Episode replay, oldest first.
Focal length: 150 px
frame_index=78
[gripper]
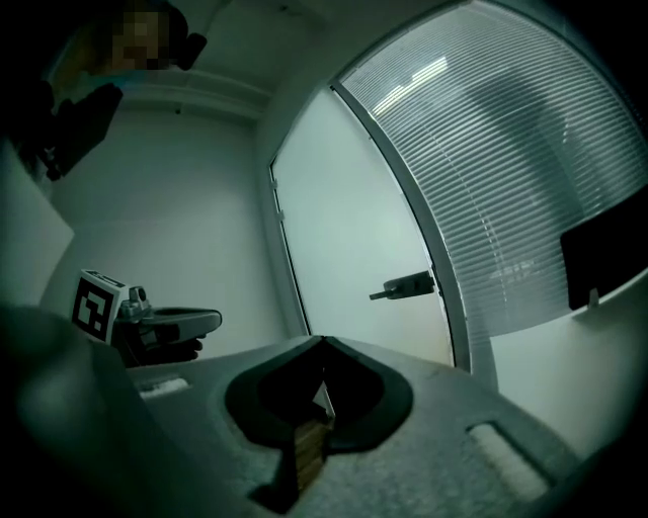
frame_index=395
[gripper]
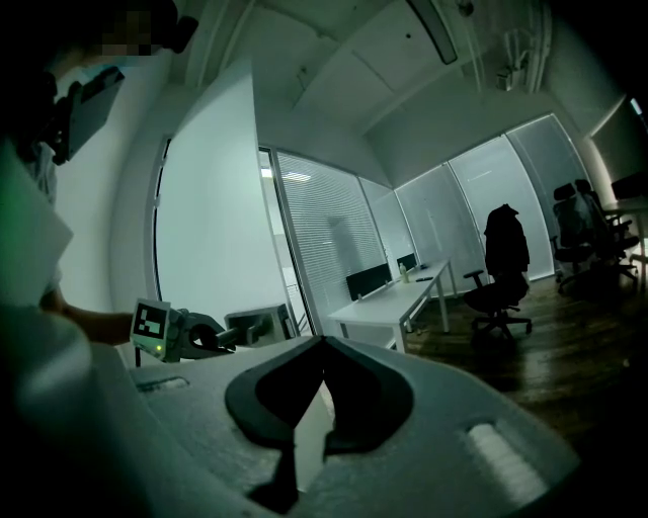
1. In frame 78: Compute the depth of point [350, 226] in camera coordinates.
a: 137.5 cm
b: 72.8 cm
b
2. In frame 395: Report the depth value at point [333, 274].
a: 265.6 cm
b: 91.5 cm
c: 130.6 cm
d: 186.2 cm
c
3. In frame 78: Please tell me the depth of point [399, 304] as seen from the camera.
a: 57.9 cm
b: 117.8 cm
a
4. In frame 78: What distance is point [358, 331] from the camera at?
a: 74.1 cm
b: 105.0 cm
a
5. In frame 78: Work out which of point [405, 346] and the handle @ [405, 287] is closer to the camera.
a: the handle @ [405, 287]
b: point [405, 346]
a
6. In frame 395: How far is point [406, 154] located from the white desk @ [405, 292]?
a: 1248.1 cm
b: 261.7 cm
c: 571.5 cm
b
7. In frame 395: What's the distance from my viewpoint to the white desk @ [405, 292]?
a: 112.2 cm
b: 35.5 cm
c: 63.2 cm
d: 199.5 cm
a
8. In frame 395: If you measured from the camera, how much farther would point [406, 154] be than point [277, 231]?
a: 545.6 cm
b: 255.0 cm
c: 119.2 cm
c
